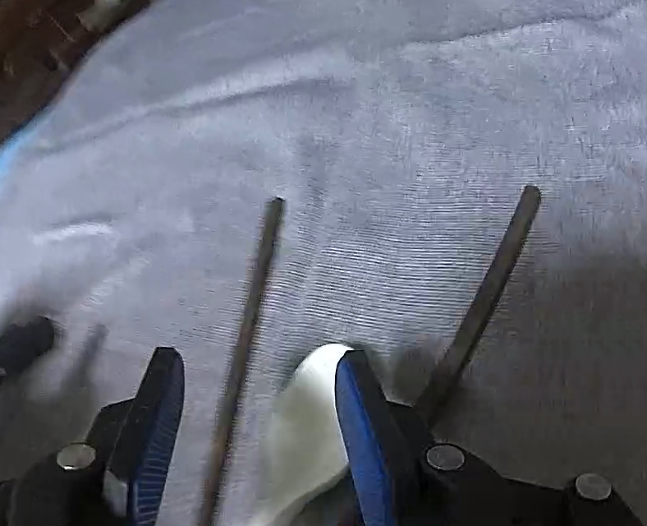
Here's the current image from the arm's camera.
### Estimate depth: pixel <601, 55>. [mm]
Approx. 192 mm.

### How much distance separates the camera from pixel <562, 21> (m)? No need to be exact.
Approx. 0.21 m.

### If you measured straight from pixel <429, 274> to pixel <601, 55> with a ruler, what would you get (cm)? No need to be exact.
Approx. 13 cm.

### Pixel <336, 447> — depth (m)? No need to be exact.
Approx. 0.15 m.

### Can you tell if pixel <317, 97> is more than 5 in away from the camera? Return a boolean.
True

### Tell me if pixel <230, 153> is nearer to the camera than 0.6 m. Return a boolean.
True

